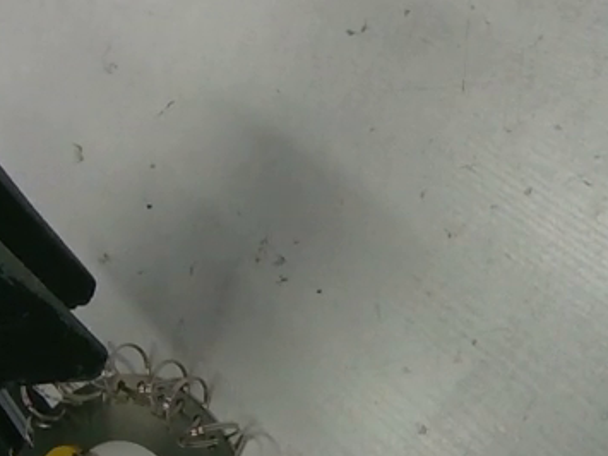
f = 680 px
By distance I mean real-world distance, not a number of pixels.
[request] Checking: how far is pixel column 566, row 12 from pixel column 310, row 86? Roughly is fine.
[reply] roughly 10 cm
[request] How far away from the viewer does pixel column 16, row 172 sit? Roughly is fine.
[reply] roughly 37 cm
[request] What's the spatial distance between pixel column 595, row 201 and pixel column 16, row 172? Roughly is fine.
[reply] roughly 29 cm
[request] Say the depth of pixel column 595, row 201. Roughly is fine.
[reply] roughly 20 cm
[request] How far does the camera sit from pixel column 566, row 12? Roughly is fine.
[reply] roughly 22 cm
